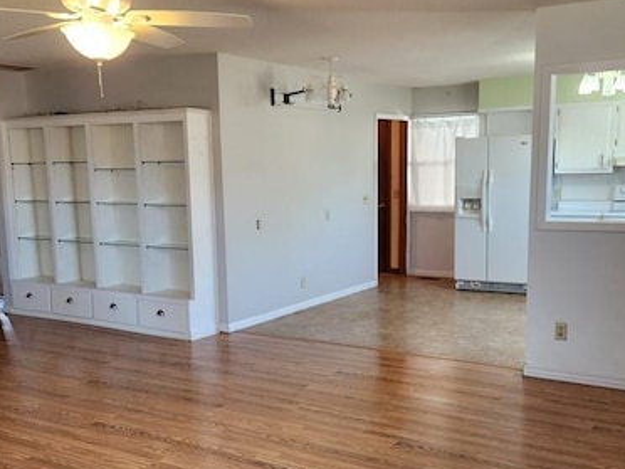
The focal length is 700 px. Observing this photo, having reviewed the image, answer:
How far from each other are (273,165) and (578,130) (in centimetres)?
315

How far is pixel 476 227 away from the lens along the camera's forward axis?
8012 millimetres

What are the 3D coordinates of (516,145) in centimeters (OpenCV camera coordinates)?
(226, -97, 774)

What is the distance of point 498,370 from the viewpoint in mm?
4795

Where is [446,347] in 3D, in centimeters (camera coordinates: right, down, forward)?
(107, 90, 549)

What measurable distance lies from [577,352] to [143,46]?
3999 millimetres

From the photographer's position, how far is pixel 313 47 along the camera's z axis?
5768mm

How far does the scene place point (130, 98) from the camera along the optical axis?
654 centimetres

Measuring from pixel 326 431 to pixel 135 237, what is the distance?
359 cm

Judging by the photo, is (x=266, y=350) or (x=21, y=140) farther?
(x=21, y=140)

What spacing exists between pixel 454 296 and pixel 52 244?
4249 millimetres

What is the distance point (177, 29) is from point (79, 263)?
3165mm

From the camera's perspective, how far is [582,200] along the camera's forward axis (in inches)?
285

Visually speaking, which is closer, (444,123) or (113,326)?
(113,326)

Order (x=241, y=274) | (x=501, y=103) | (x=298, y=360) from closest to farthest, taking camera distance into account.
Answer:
(x=298, y=360), (x=241, y=274), (x=501, y=103)

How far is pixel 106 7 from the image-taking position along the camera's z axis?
309 centimetres

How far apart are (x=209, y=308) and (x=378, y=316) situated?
1668 millimetres

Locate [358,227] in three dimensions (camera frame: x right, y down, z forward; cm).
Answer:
(54, -7, 807)

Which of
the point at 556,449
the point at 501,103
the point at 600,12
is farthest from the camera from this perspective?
the point at 501,103

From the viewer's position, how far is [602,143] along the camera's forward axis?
6998mm

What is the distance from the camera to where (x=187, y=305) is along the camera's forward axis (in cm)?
595

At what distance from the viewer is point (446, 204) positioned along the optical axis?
8.99 metres

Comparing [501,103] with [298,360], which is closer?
[298,360]
